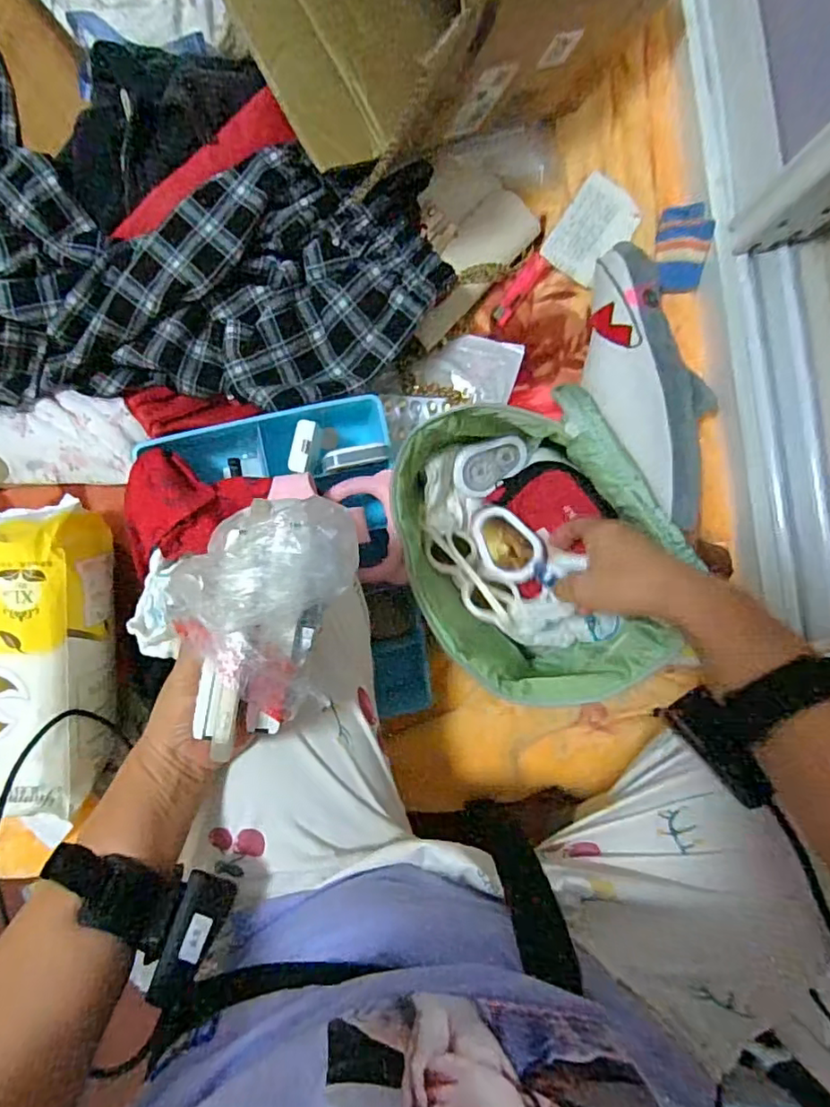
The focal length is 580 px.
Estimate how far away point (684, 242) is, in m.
0.608
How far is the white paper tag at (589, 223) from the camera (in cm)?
63.2
